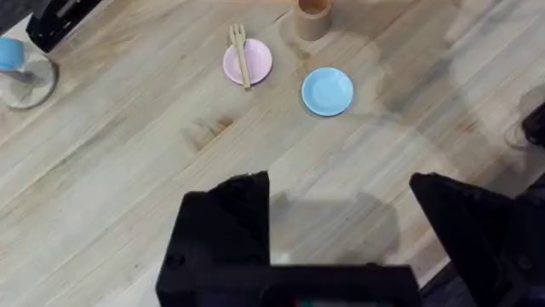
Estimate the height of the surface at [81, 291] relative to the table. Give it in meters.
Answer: About 0.000 meters.
